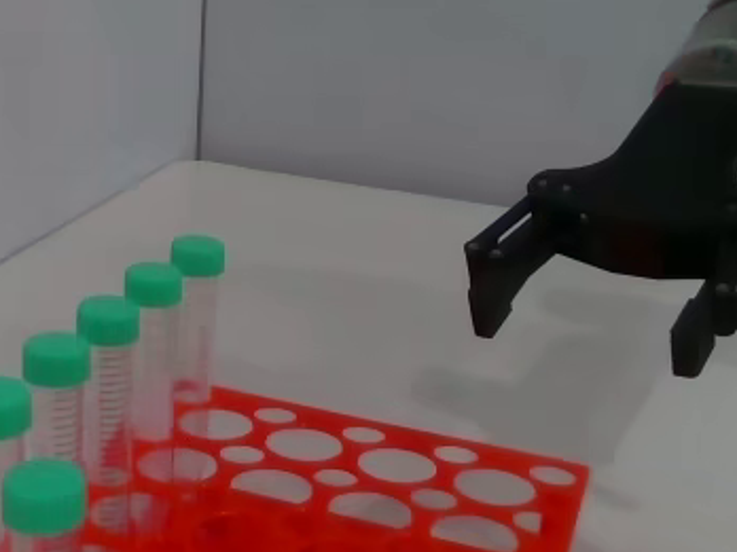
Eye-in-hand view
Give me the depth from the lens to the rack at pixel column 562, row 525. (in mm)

435 mm

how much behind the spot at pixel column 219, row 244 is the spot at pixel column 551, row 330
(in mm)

258 mm

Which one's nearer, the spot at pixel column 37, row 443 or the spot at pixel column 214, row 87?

the spot at pixel column 37, row 443

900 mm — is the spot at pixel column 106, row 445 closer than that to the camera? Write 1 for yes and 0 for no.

1

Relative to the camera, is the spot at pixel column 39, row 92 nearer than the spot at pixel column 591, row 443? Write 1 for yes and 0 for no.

0

